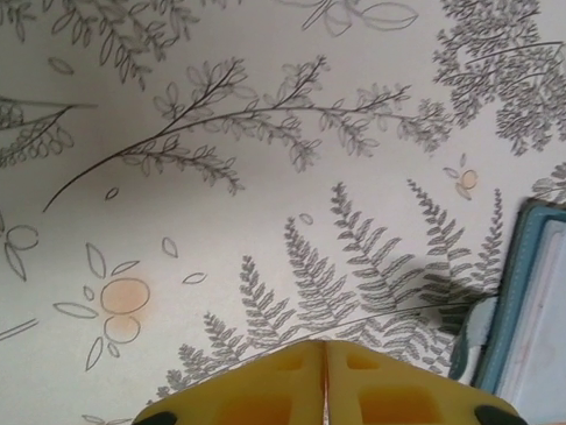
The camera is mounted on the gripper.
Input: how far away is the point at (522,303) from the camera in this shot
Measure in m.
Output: 0.185m
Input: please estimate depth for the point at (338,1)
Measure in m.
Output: 0.133m
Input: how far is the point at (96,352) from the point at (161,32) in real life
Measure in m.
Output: 0.090m
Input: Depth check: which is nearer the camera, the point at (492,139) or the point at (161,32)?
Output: the point at (161,32)
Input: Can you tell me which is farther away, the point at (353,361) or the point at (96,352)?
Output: the point at (96,352)
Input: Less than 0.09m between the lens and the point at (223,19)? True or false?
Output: false
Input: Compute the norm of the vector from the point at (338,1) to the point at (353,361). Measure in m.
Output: 0.105m
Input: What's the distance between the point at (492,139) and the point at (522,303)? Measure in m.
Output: 0.072m
